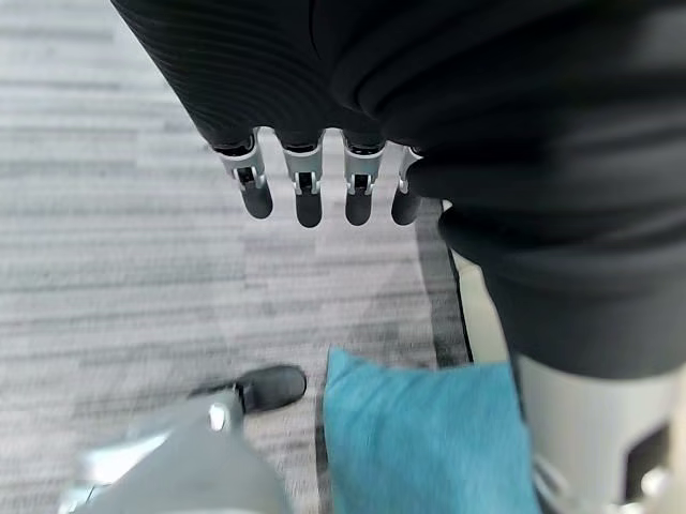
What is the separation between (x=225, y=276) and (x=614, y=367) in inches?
22.73

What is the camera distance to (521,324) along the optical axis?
0.068m

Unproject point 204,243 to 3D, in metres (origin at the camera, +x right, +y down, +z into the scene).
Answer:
(-0.253, -0.057, 0.581)

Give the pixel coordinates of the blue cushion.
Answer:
(423, 438)

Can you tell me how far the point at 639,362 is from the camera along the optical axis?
0.058 metres

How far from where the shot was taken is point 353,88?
0.065 metres

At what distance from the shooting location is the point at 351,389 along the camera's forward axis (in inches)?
19.54

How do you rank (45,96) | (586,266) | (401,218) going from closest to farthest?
(586,266) → (401,218) → (45,96)

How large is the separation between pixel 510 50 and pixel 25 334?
71.4cm

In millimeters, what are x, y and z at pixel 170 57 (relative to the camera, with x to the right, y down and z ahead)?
(-40, -49, 75)

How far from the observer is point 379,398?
0.431m

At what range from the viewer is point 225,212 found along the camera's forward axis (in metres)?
0.597

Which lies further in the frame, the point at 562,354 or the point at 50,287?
the point at 50,287

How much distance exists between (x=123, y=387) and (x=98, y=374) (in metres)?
0.044

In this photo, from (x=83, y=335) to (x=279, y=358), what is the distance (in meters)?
0.304

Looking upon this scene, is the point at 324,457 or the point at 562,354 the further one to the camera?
the point at 324,457

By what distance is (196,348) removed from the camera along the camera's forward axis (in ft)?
1.787

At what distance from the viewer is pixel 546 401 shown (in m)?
0.071
